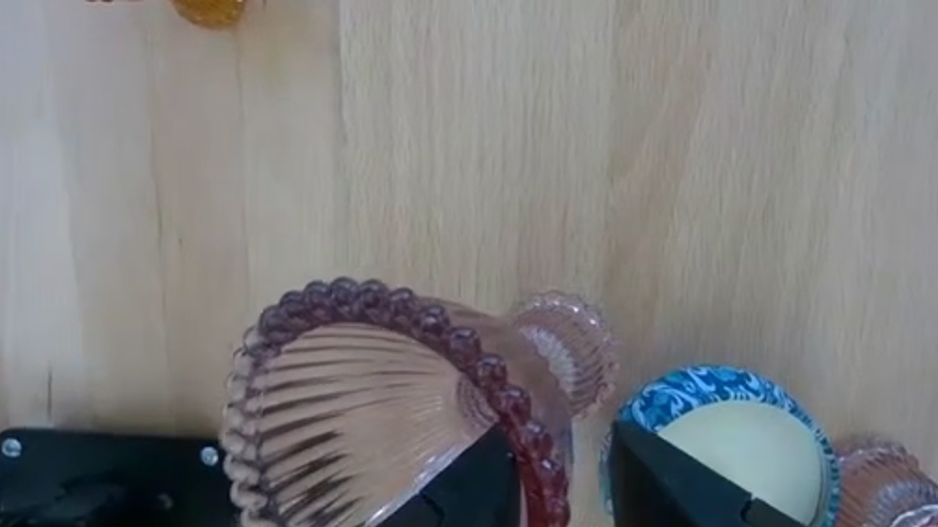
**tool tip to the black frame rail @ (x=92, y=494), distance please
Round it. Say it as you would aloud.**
thirty centimetres

